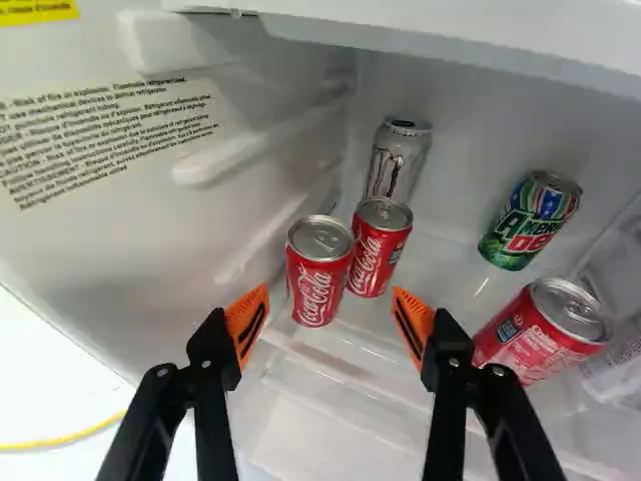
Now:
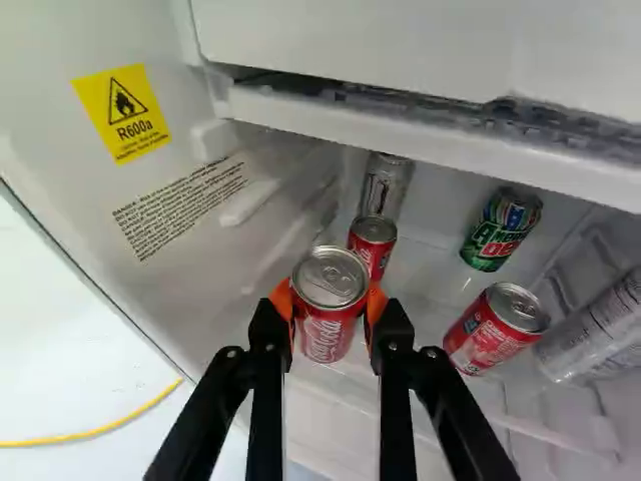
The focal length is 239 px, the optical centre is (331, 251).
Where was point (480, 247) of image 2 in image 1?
[505, 240]
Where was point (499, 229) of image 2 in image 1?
[530, 219]
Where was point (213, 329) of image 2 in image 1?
[170, 327]
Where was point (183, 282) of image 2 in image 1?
[111, 255]
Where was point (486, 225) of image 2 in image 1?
[514, 215]
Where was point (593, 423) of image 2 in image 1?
out of view
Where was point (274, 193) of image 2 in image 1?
[259, 154]
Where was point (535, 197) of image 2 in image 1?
[572, 183]
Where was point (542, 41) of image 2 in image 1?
out of view
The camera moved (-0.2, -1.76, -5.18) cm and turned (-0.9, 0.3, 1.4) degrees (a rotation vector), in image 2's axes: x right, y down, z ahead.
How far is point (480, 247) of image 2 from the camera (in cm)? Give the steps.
In image 1: (505, 240)
Lens distortion: small
With the camera's turn undone = (505, 240) rotated by (0.9, -0.3, -1.4) degrees = (503, 232)
Disparity in x = 503 − 480 = 23 px
Pixels from centre = 503 − 331 = 172 px
Depth = (focal length × move right − pixels from centre × move ahead) ÷ disparity = (239 × (-0.2) − 172 × (-5.18)) ÷ 23 = (-47.8 − (-890.96)) ÷ 23 = 843.16 ÷ 23 = 36.7 cm
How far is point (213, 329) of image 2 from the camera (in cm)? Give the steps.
In image 1: (170, 327)
Lens distortion: small
With the camera's turn undone = (170, 327) rotated by (0.9, -0.3, -1.4) degrees = (171, 327)
Disparity in x = 171 − 213 = -42 px
Pixels from centre = 171 − 331 = -160 px
Depth = (focal length × move right − pixels from centre × move ahead) ÷ disparity = (239 × (-0.2) − (-160) × (-5.18)) ÷ (-42) = (-47.8 − 828.8) ÷ (-42) = -876.6 ÷ (-42) = 20.9 cm
